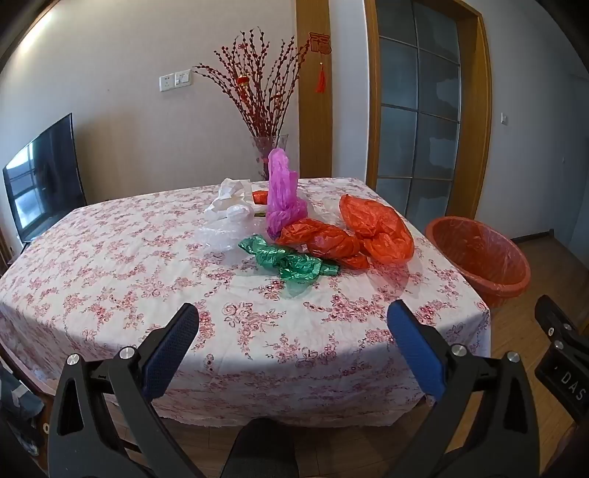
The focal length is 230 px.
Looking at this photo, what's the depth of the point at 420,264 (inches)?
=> Its depth is about 12.3 inches.
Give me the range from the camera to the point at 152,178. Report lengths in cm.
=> Approximately 101.0 centimeters.
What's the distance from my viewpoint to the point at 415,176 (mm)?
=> Roughly 1487 millimeters from the viewpoint.
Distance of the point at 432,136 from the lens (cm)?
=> Estimated at 133.0 centimeters.
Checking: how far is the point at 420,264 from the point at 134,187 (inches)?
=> 52.6 inches or so.
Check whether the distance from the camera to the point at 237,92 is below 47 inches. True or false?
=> true
